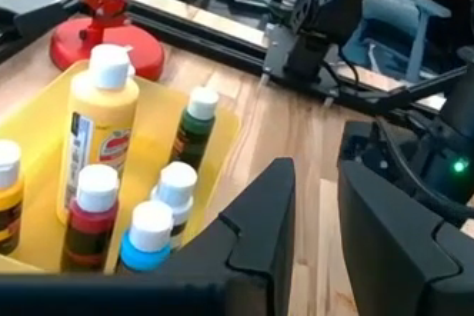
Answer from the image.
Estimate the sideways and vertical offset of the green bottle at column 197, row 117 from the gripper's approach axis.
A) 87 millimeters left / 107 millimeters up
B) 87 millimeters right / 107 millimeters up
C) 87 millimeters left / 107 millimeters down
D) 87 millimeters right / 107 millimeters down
C) 87 millimeters left / 107 millimeters down
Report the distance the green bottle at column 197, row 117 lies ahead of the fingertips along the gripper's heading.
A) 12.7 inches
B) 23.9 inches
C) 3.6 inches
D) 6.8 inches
A) 12.7 inches
